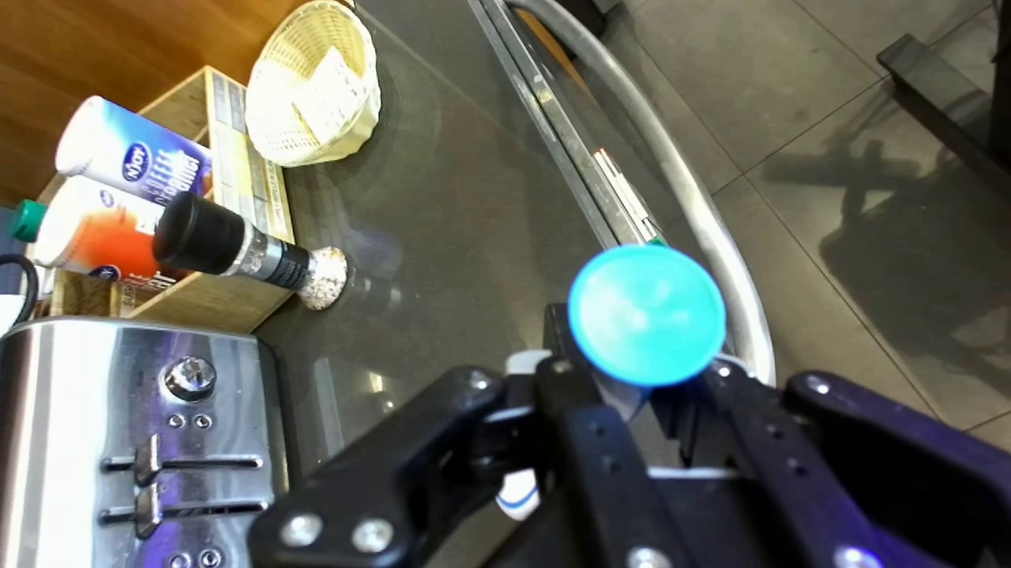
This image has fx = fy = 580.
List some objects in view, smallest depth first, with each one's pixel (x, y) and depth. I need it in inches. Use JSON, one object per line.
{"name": "curved metal rail", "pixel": [749, 336], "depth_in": 15.3}
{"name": "silver toaster", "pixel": [123, 442], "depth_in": 15.4}
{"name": "pepper grinder", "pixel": [193, 232], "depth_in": 16.5}
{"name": "orange and white canister", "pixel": [93, 228], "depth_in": 18.0}
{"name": "blue and white canister", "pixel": [103, 141], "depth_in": 19.9}
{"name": "wicker basket", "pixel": [283, 85], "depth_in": 25.6}
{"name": "wooden box", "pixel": [206, 108], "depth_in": 27.1}

